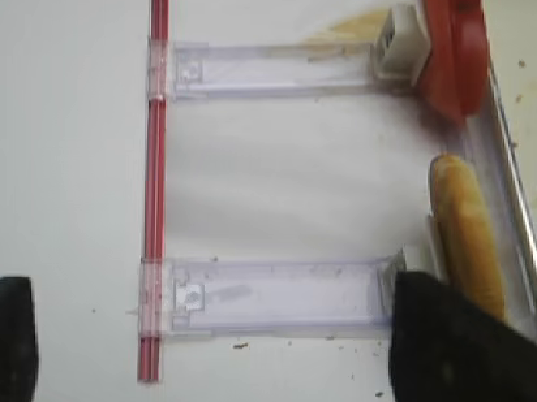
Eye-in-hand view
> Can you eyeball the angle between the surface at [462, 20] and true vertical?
71 deg
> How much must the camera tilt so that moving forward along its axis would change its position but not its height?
68 deg
